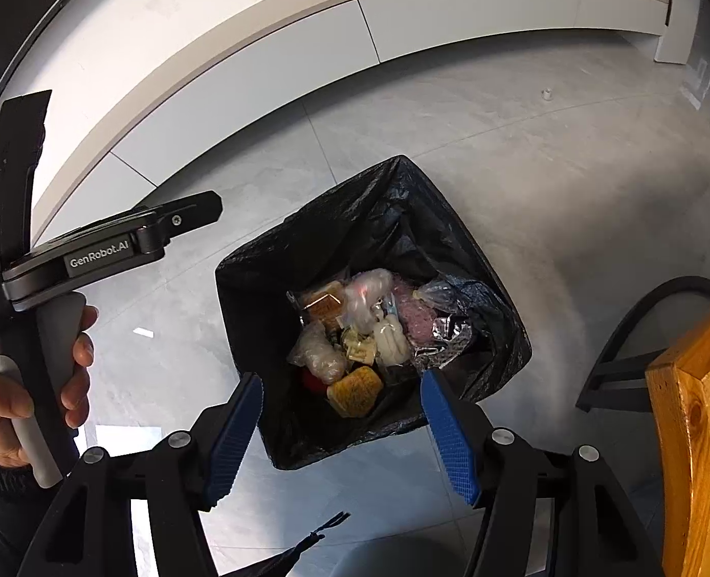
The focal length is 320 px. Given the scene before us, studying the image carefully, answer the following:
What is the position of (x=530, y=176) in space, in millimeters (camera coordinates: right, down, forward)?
(340, -218, 513)

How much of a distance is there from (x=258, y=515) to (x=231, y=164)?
2.753 feet

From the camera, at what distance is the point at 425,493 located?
422 mm

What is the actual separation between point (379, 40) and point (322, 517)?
934 millimetres

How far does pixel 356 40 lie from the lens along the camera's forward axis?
0.489m

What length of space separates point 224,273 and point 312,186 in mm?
313

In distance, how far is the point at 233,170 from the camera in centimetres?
73.8

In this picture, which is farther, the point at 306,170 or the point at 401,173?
the point at 306,170

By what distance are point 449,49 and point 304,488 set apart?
114.3cm

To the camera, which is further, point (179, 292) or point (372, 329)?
point (179, 292)

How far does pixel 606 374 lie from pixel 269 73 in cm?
79.7

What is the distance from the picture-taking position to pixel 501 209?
1.678 feet

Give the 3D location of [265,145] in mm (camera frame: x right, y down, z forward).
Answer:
(-229, -377, 740)

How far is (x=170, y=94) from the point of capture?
0.472m

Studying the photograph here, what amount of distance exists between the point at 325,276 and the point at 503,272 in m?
0.294

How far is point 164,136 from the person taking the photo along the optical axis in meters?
0.547

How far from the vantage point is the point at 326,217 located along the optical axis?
0.450 m

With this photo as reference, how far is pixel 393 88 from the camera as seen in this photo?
683 mm

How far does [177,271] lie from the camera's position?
27.21 inches

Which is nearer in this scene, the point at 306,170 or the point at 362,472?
the point at 362,472

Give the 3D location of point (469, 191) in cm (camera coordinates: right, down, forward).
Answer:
(21.3, -18.2, 54.0)
